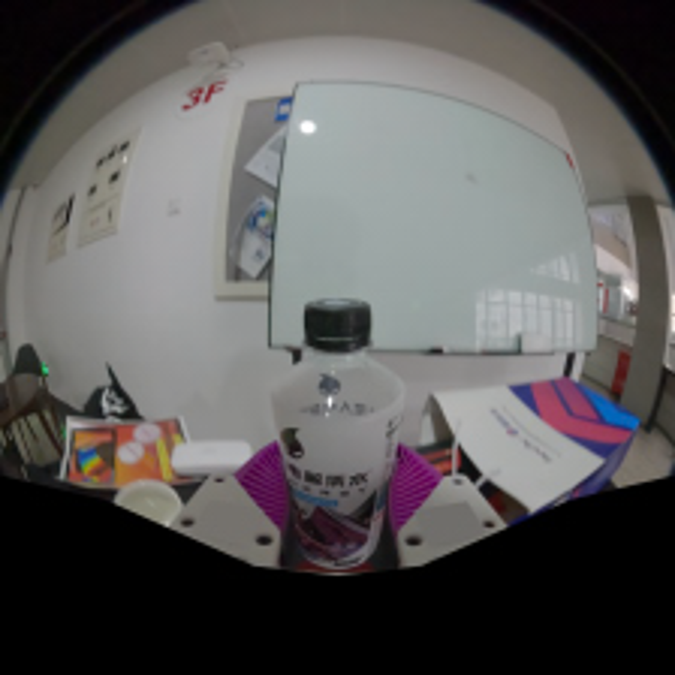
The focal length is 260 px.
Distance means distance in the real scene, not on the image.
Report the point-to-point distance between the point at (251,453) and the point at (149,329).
around 112.4 centimeters
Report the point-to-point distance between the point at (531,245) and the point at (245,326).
around 112.4 centimeters
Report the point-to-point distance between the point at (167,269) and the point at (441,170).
around 119.2 centimeters
